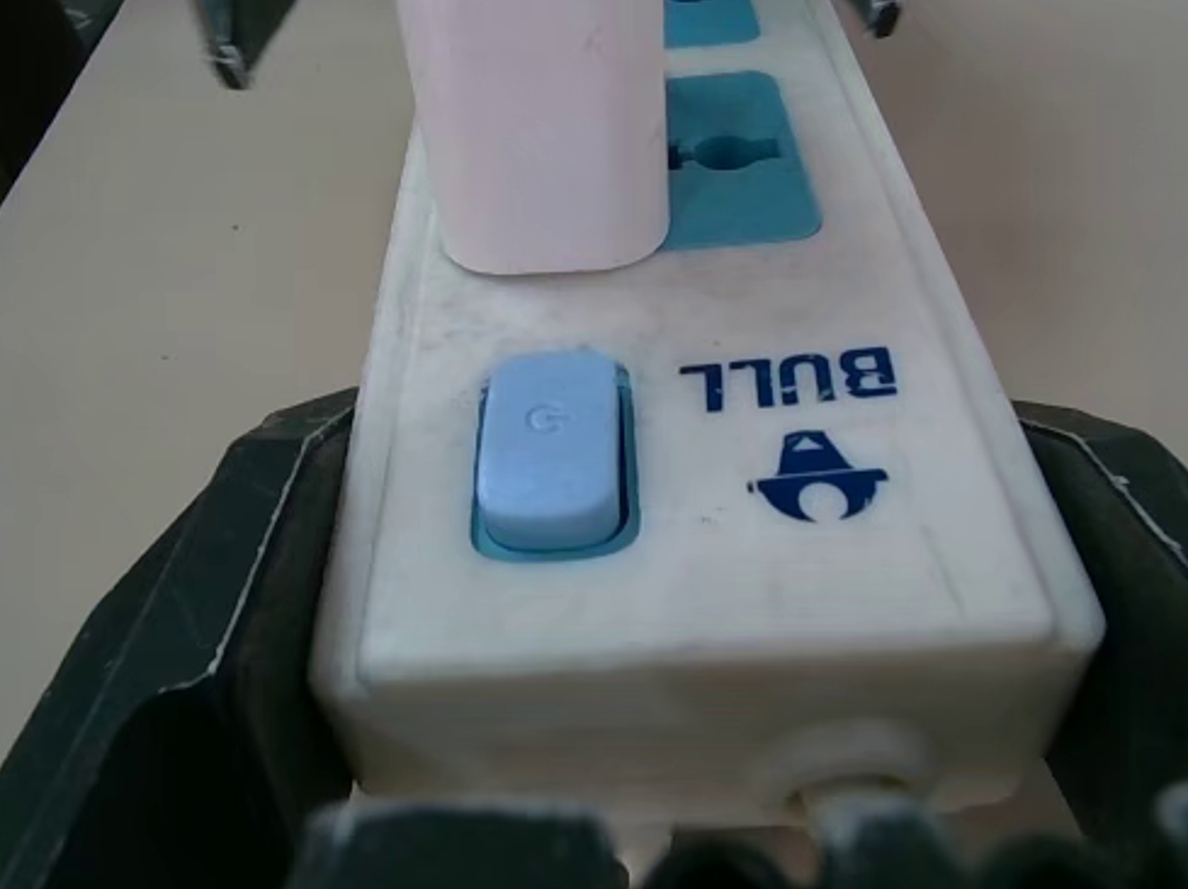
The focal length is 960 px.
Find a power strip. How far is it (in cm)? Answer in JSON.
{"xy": [844, 598], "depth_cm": 6.7}
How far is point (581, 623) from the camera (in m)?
0.066
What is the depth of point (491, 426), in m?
0.074
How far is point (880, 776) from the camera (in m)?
0.072
